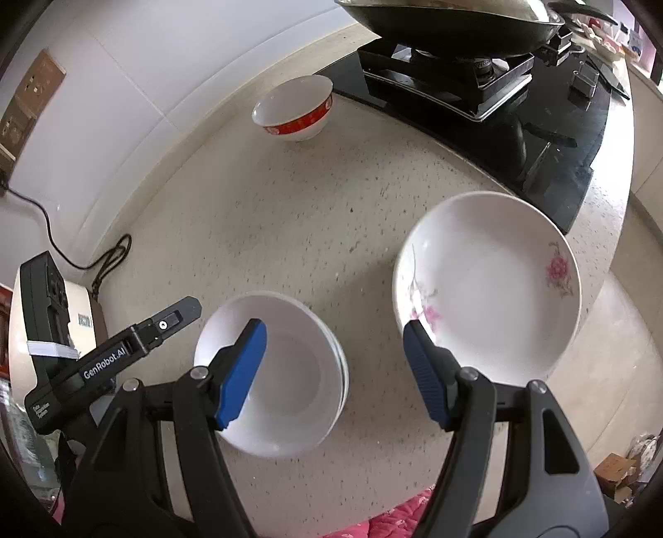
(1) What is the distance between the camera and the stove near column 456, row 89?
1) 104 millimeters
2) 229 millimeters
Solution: 2) 229 millimeters
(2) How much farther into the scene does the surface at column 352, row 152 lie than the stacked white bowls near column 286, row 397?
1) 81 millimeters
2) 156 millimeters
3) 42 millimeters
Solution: 1) 81 millimeters
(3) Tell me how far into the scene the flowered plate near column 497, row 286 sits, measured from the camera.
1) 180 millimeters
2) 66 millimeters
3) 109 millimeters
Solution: 1) 180 millimeters
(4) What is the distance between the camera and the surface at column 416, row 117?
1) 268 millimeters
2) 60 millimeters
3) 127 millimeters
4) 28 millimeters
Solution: 1) 268 millimeters
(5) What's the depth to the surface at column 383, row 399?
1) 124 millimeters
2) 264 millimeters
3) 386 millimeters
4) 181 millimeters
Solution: 4) 181 millimeters
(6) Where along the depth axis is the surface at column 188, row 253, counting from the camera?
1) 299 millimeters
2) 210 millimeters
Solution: 1) 299 millimeters
